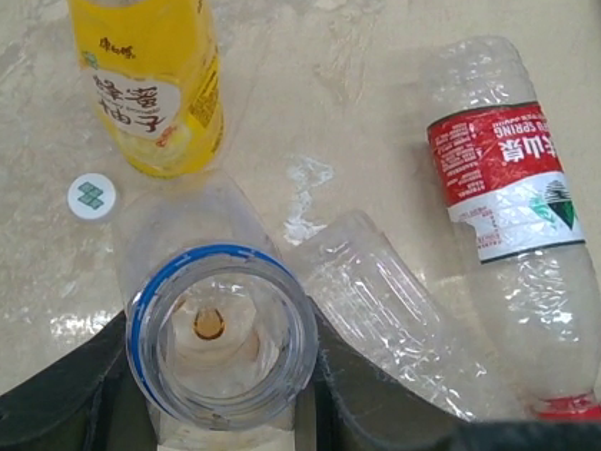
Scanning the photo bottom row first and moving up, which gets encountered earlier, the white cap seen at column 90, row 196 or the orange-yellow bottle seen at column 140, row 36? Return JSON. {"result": "the white cap"}
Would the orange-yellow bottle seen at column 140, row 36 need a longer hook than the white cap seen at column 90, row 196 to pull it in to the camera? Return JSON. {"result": "no"}
